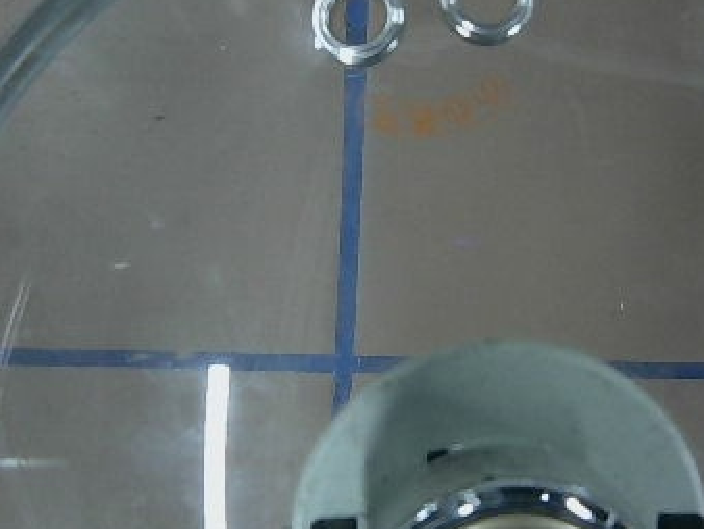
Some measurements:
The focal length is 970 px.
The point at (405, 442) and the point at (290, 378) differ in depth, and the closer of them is the point at (405, 442).
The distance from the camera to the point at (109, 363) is 46.7 cm.
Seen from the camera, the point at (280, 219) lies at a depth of 47.5 cm.
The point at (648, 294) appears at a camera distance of 50.0 cm.
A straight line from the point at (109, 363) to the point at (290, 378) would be 8.9 cm long.
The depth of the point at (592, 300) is 50.2 cm.
